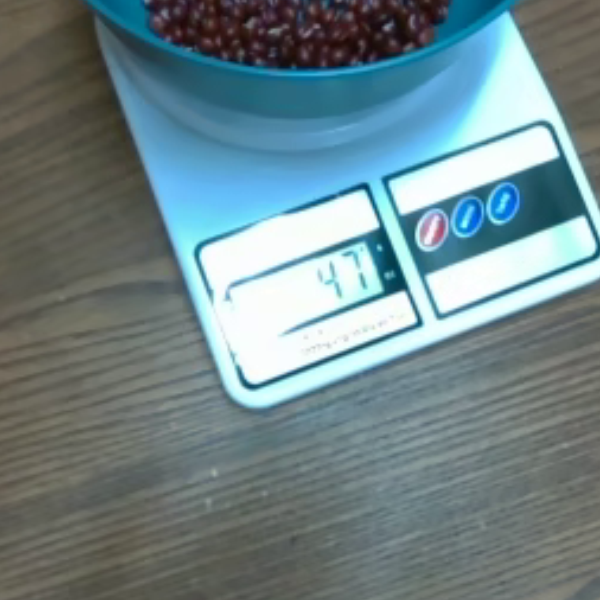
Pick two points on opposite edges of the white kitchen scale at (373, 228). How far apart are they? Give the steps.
True size ~ 15.1 cm
Opposite edges: (165, 222), (542, 81)
Size in pixels = sqrt((542 - 165)**2 + (222 - 81)**2) = 403 px
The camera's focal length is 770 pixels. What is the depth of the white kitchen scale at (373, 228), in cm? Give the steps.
Distance from the camera = focal length * true size / size in pixels = 770 * 15.1 / 403 = 28.9 cm
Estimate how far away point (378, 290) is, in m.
0.277
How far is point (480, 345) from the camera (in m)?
0.290
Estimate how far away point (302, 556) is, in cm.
27.2
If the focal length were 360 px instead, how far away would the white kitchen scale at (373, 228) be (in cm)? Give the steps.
Distance from the camera = focal length * true size / size in pixels = 360 * 15.1 / 403 = 13.5 cm
